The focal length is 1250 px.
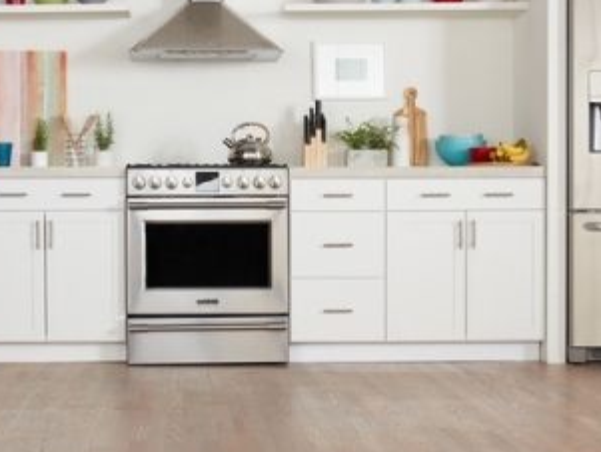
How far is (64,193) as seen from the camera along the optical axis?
5.89 m

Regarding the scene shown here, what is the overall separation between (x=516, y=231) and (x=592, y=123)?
0.61 meters

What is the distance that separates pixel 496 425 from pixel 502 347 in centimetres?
183

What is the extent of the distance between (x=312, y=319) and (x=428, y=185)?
33.0 inches

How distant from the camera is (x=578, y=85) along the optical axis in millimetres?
5862

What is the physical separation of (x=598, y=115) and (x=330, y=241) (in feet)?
4.52

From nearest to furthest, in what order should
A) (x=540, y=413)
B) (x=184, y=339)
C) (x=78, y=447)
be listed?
(x=78, y=447), (x=540, y=413), (x=184, y=339)

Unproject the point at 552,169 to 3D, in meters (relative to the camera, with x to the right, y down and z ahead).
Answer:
(1.18, -0.27, 5.92)

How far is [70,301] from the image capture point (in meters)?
5.89

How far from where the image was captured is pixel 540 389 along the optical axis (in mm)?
5113

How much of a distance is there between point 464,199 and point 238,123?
1.29 meters

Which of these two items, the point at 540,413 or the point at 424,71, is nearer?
the point at 540,413

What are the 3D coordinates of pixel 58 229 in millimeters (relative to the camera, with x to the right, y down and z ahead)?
(-1146, 14, 5883)

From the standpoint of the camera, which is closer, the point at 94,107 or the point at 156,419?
the point at 156,419

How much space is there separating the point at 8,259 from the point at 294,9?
1.89 m

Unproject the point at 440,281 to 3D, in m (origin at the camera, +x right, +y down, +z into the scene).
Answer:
(0.66, 0.26, 5.96)

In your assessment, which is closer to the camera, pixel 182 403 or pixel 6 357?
pixel 182 403

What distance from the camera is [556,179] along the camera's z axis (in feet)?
19.4

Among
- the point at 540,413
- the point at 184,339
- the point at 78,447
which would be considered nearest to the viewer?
the point at 78,447

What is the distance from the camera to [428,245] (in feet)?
19.6

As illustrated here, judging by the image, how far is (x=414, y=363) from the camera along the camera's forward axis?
5.99 meters

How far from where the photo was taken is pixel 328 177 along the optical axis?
594cm

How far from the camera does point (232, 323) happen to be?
231 inches
